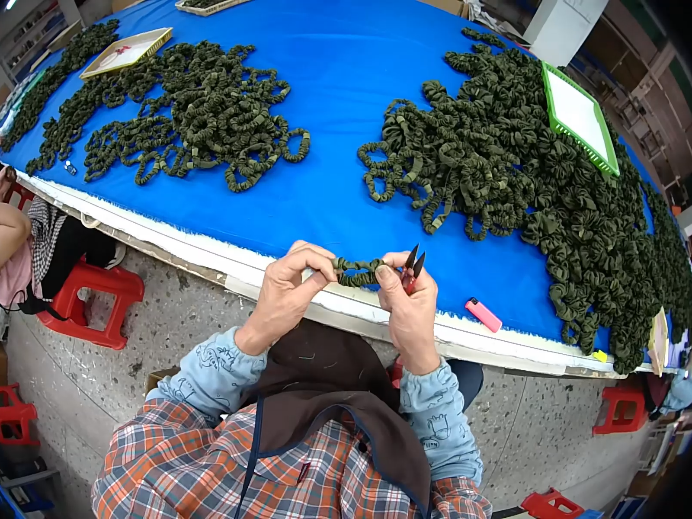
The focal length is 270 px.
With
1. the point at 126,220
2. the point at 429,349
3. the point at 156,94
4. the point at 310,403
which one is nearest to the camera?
the point at 310,403

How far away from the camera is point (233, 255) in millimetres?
384

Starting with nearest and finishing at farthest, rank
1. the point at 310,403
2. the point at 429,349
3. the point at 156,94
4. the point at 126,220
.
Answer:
the point at 310,403 < the point at 429,349 < the point at 126,220 < the point at 156,94

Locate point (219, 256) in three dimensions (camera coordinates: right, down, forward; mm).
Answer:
(-197, -5, 382)

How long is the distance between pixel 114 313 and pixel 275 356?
99.8cm

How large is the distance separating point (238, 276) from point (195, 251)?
3.51 inches

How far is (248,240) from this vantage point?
39.5 cm

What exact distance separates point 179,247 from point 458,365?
24.21 inches

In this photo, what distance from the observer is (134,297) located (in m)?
0.995

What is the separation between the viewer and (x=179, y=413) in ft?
0.771

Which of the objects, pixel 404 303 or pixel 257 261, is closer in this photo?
pixel 404 303

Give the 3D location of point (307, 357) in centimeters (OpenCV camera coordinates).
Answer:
(-7.5, 19.7, 50.7)

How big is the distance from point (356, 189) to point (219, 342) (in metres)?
0.325

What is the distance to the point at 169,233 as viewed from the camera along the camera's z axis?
0.380 metres

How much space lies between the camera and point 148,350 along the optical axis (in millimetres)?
986

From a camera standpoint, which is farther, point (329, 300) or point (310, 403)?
point (329, 300)

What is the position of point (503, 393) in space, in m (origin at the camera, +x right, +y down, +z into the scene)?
(0.889, 0.740, 1.152)

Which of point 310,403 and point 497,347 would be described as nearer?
point 310,403

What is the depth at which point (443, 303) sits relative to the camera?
0.405 metres

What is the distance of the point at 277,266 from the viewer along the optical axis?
27.6 centimetres

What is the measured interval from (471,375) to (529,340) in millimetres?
211

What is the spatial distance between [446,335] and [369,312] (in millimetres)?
132

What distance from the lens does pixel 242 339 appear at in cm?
28.1
